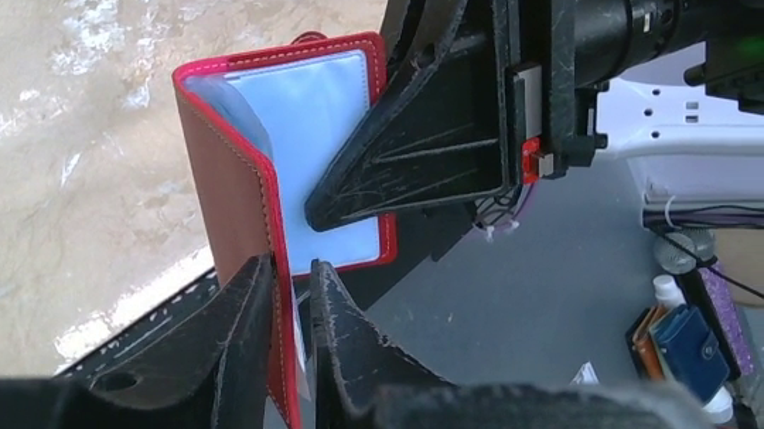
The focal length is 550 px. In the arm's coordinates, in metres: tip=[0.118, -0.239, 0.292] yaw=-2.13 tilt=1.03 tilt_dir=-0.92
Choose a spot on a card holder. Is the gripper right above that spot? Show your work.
Card holder: at (269, 115)
Going straight down, the gripper lands at: (97, 240)
Error right in the picture ≈ 0.013 m
Error up in the picture ≈ 0.049 m
Picture right, in the arm's axes = (cos(yaw), sin(yaw)) = (cos(-2.13), sin(-2.13)) = (-0.531, -0.848)
Picture up, in the arm's axes = (-sin(yaw), cos(yaw)) = (0.848, -0.531)
Move = error right × picture right + error up × picture up = 0.013 × (-0.531, -0.848) + 0.049 × (0.848, -0.531) = (0.035, -0.037) m
Target = tip + move = (0.118, -0.239) + (0.035, -0.037) = (0.153, -0.276) m
Length of the move = √(0.035² + (-0.037)²) = 0.051 m
Lined up (within 0.02 m)? 0.051 ≥ 0.02, so no
